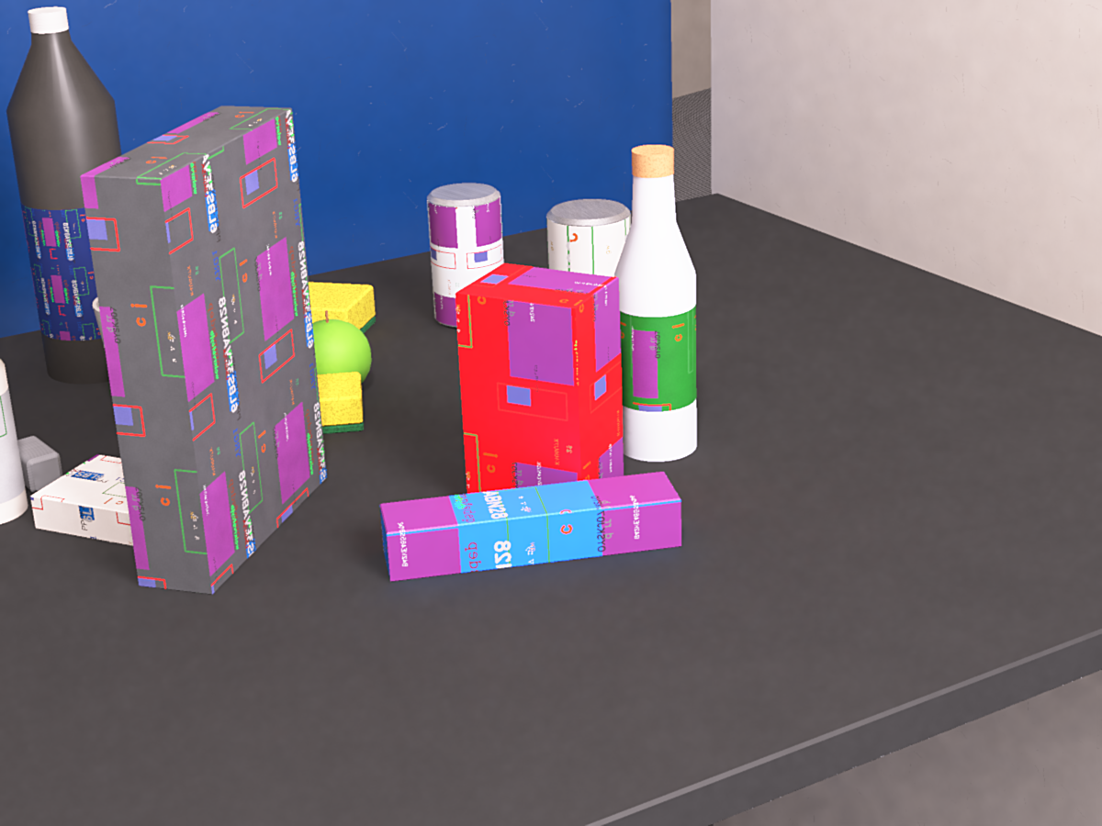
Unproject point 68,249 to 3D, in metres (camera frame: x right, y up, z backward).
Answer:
(-0.403, 0.137, -1.475)

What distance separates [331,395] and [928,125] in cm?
65.0

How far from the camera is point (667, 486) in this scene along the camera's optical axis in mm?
1199

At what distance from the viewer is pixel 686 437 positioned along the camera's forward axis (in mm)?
1329

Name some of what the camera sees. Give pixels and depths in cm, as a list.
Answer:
- bottle (49,171): 145.0 cm
- box (540,377): 120.0 cm

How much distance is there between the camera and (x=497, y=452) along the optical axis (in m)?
1.239

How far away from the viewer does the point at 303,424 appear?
50.13 inches

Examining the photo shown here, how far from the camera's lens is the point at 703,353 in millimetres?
1533

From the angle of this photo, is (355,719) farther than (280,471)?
No

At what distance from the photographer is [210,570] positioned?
1151 mm

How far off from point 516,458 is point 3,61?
76.2 centimetres

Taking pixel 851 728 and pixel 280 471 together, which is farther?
pixel 280 471

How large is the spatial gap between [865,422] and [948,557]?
231 mm

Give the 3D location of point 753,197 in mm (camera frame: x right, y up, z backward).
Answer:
(223, 237, -1945)

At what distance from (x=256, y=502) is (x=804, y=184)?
2.808 ft

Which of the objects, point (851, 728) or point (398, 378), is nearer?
point (851, 728)

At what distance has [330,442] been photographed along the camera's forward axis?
138.3cm

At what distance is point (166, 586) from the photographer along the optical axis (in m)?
1.165
